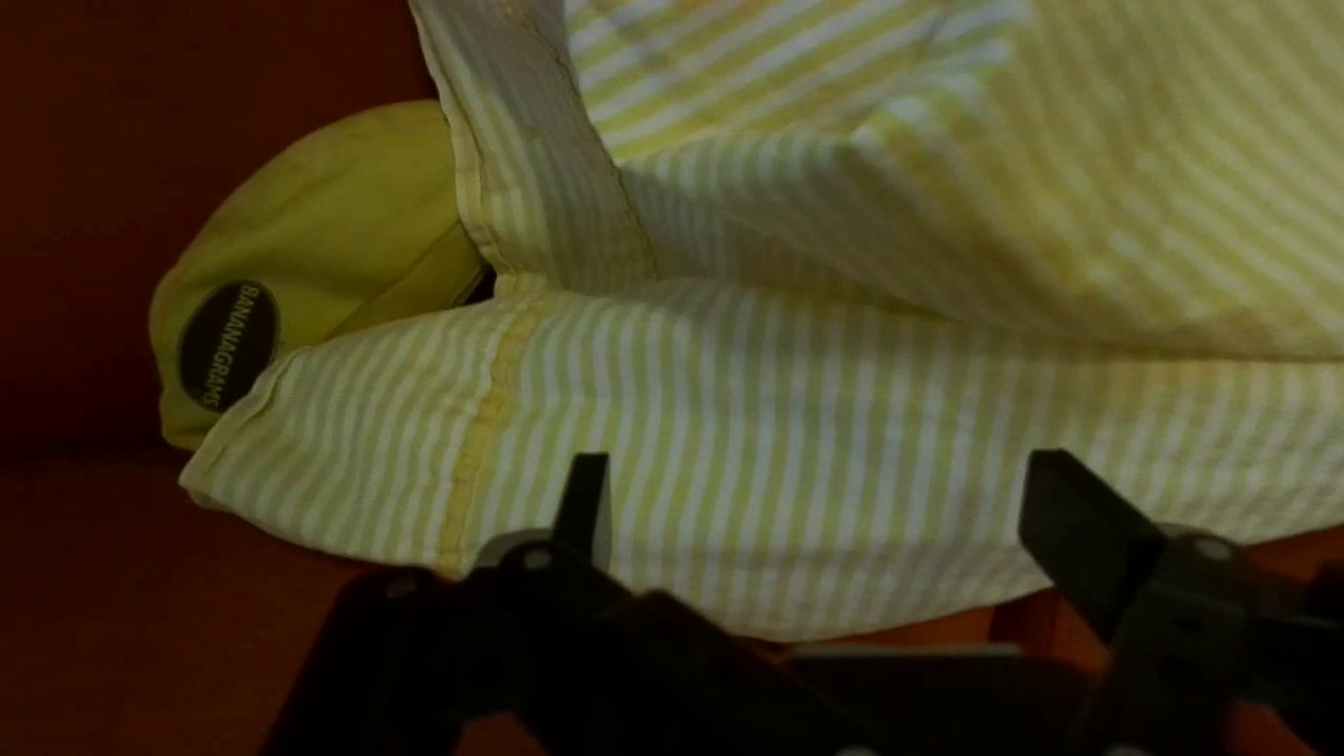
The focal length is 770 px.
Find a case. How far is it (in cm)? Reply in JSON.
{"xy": [337, 226], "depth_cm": 28.9}
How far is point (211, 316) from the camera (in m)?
0.290
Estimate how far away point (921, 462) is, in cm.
19.8
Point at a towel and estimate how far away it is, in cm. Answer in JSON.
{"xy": [757, 408], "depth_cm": 21.1}
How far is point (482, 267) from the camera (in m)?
0.322
